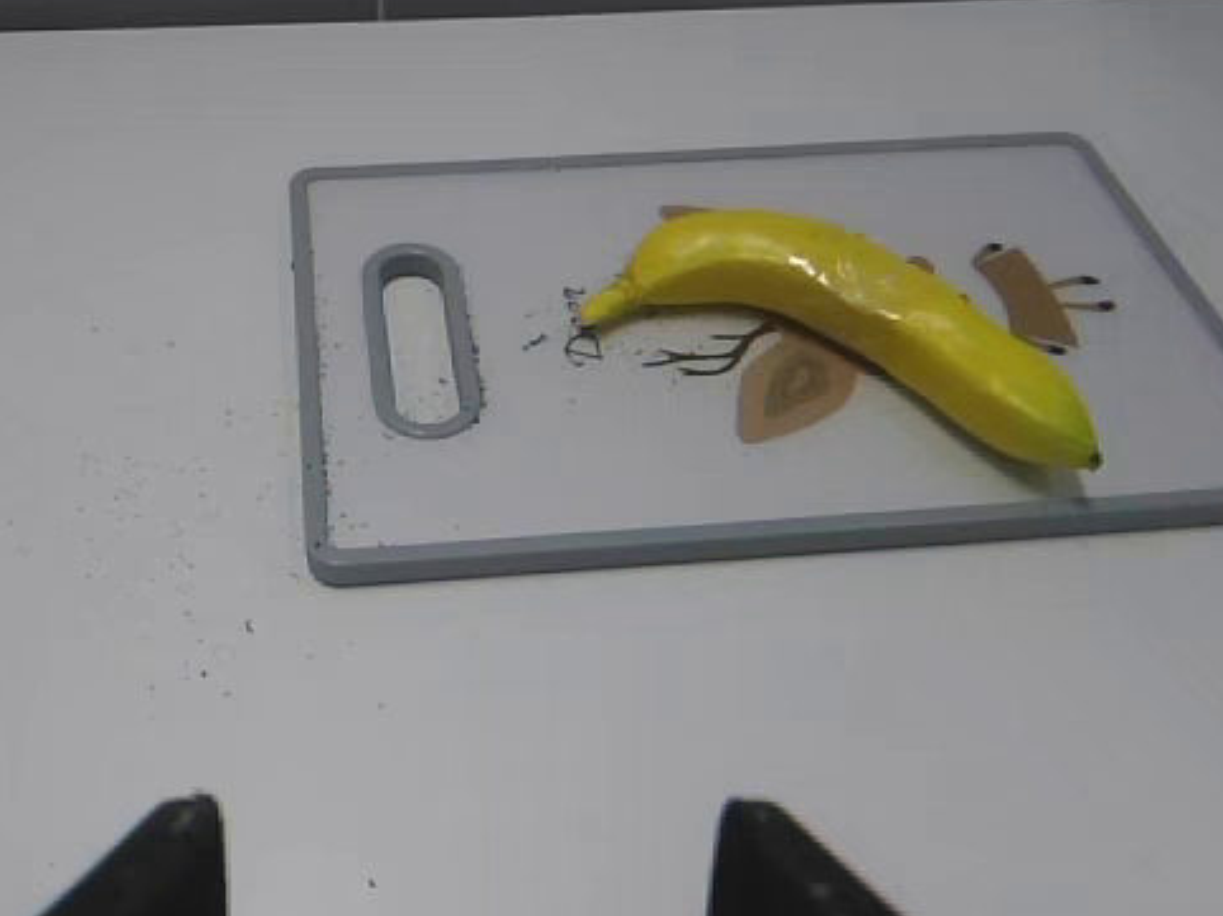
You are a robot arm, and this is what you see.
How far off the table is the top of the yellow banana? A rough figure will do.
It reaches 0.04 m.
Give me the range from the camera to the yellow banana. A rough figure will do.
I'd estimate 0.43 m.
